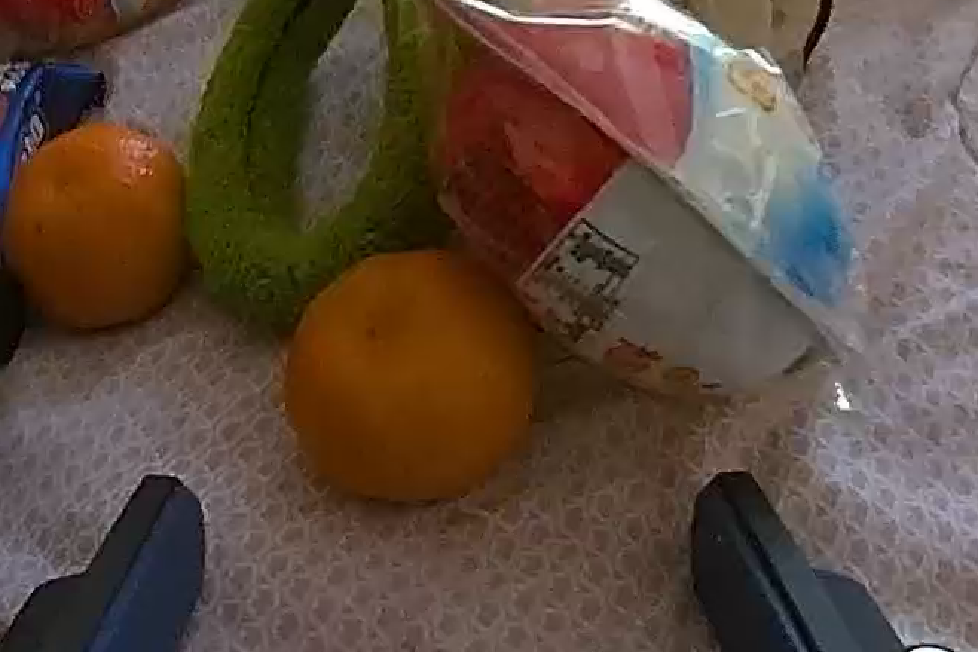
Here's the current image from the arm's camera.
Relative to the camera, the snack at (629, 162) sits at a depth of 10.7 centimeters.
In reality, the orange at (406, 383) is 3.6 centimeters wide.
